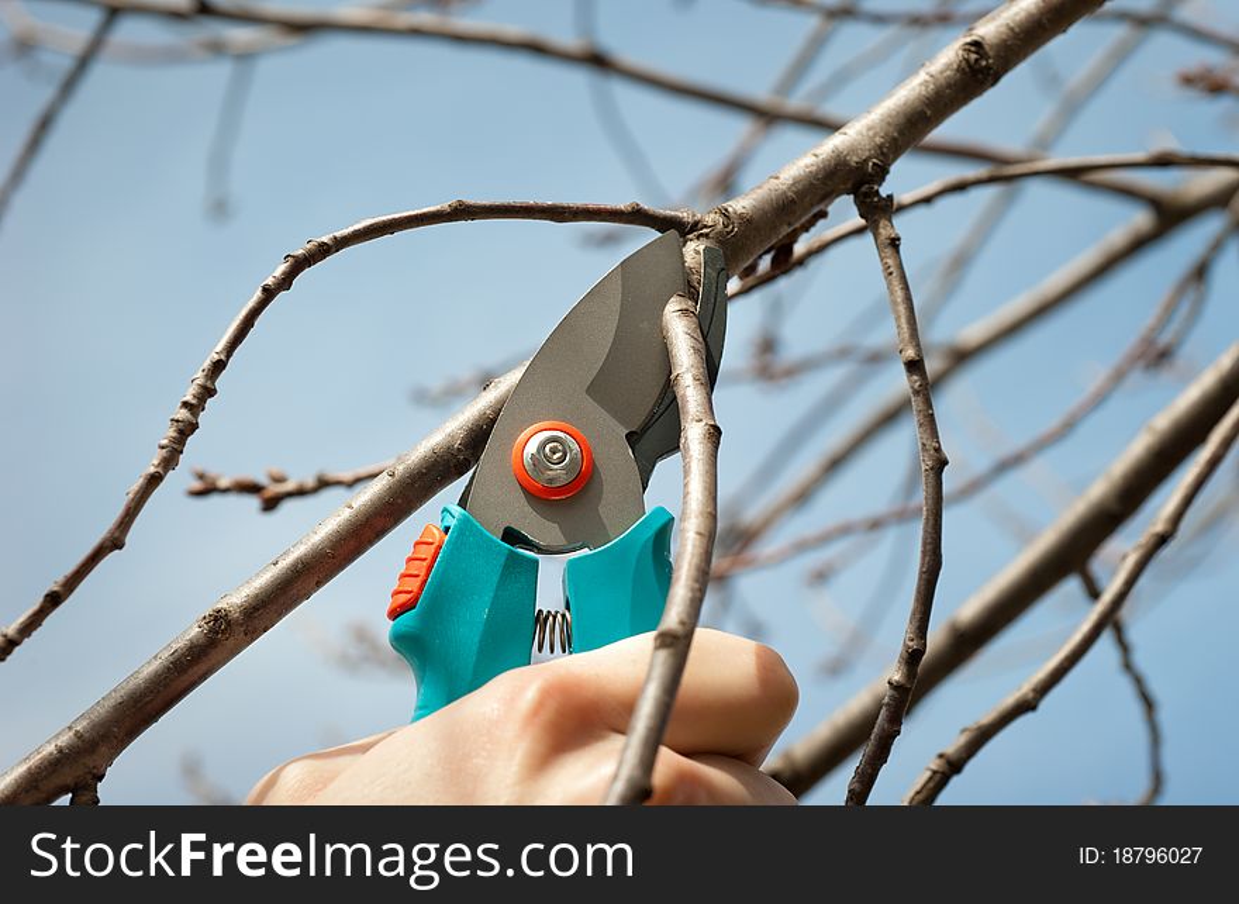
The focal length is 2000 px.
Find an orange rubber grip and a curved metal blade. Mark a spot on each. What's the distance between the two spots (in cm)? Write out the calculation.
Orange rubber grip: pixel (416, 570), depth ≈ 37.1 cm
Curved metal blade: pixel (590, 399), depth ≈ 39.4 cm
Gap in the image plane ≈ 4.6 cm
Depth gap = 39.4 − 37.1 = 2.3 cm
Total distance = √(gap in the image plane² + depth gap²) = √(4.6² + 2.3²) = 5.1 cm
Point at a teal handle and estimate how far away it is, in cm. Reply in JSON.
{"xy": [504, 604], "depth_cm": 37.2}
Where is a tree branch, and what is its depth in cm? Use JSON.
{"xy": [931, 494], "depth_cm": 36.5}
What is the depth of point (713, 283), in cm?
39.8
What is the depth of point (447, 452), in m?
0.388
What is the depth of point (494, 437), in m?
0.387
